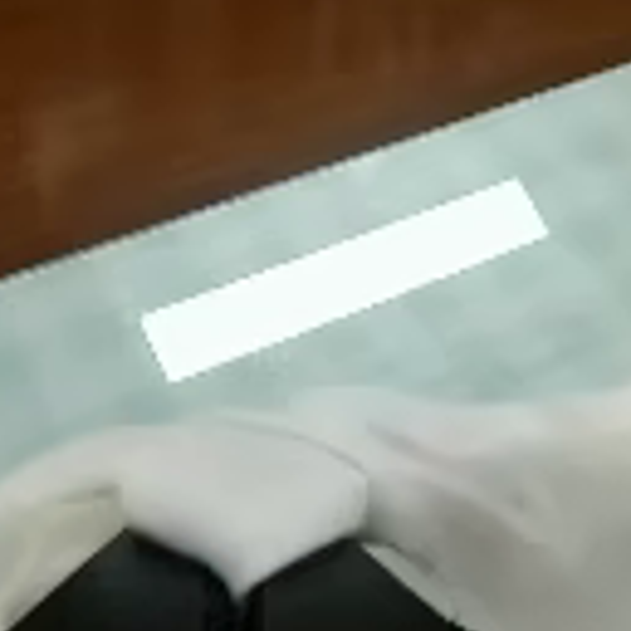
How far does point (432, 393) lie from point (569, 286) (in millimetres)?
159

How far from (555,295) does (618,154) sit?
0.618 ft

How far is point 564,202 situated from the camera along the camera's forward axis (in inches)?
38.21

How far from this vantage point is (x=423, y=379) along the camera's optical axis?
0.834 metres

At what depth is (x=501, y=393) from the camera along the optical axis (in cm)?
83.2

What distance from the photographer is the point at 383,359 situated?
843mm

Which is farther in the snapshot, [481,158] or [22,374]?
[481,158]

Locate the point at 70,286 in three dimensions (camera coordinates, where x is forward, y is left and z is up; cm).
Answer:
(85.8, 18.0, 2.2)

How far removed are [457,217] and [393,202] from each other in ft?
0.170

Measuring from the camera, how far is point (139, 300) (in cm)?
85.5

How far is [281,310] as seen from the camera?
2.830ft

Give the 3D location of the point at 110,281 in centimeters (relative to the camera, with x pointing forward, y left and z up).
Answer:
(86.4, 15.2, 2.5)

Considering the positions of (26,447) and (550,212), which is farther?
(550,212)

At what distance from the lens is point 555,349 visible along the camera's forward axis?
0.865 metres

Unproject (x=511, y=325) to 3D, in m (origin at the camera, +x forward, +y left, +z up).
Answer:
(0.876, -0.144, -0.007)

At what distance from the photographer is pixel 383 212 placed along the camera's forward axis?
94.1 cm

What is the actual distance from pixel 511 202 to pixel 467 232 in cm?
5.4

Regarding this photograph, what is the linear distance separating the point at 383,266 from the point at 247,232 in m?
0.109

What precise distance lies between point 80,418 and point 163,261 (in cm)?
15.5

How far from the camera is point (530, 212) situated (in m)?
0.958
